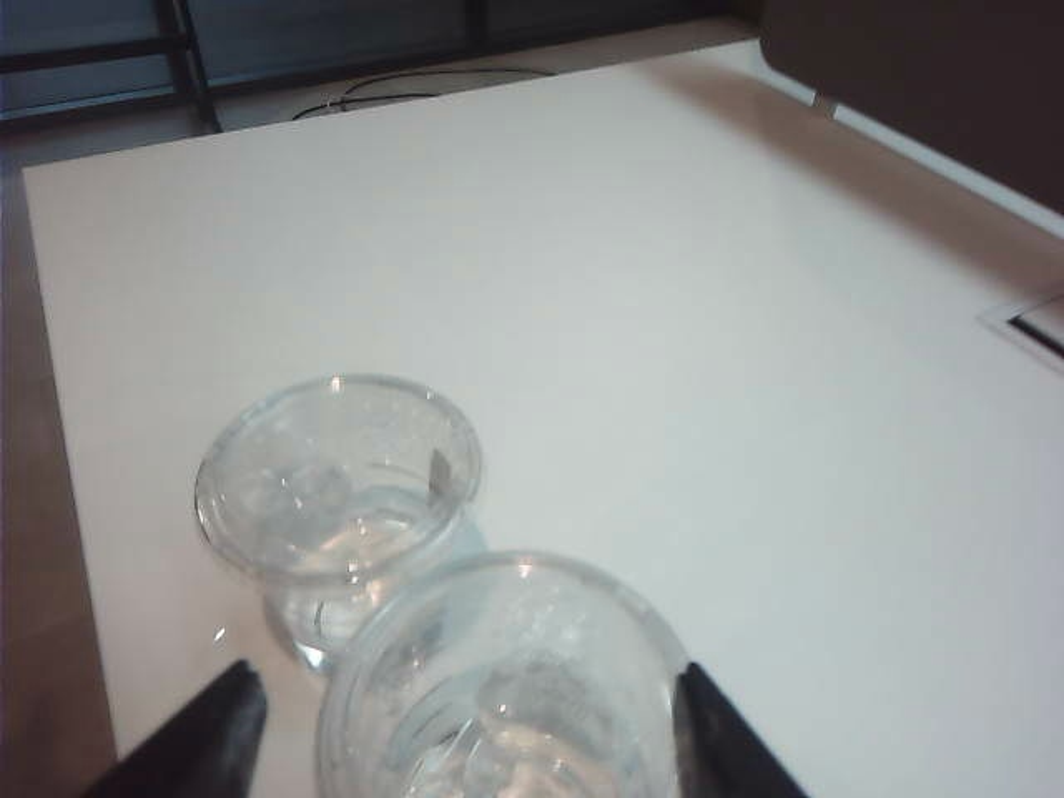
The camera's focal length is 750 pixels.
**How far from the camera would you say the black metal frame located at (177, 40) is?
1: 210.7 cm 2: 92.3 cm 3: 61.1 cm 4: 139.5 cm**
1

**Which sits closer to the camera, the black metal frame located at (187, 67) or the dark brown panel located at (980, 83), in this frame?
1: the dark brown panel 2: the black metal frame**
1

